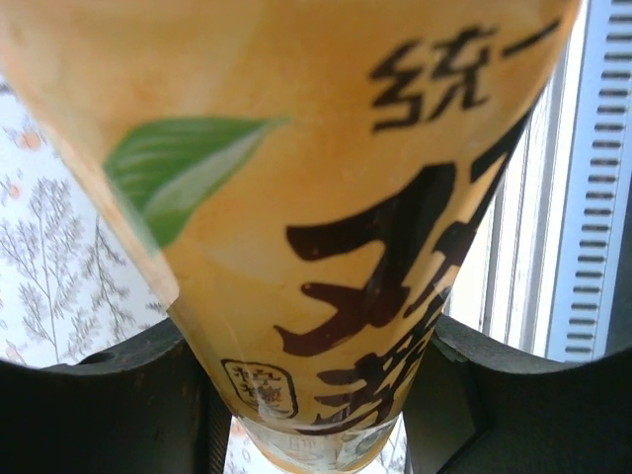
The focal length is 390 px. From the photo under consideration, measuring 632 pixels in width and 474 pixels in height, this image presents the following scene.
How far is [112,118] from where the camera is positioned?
0.138ft

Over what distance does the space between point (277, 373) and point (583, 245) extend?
274mm

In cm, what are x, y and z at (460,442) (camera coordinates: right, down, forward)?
(2.9, 4.0, 7.4)

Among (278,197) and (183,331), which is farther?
(183,331)

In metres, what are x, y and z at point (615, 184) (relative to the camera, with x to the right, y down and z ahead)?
(0.204, -0.036, 0.258)

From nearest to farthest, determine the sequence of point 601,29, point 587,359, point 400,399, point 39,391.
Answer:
point 39,391
point 400,399
point 601,29
point 587,359

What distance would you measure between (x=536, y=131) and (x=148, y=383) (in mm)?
278

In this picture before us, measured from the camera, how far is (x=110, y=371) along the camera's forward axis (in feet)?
0.19

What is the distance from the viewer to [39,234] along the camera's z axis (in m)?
0.29

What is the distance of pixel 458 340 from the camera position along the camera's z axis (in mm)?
86

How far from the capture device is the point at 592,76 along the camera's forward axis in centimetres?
24.9

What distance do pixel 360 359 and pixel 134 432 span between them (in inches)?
1.58

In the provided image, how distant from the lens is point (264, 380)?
0.08 metres

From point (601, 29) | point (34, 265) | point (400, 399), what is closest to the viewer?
point (400, 399)

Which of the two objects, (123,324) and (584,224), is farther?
(123,324)

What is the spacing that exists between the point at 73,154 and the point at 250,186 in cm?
2.2

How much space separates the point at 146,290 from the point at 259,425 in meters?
0.23

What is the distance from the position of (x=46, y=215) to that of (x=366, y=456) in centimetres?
29.4

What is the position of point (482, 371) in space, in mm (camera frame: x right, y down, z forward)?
(29, 23, 65)

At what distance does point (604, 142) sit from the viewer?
25.5 centimetres

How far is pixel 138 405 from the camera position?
64 millimetres

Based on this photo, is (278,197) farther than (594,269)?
No

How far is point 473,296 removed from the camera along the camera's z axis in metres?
0.28
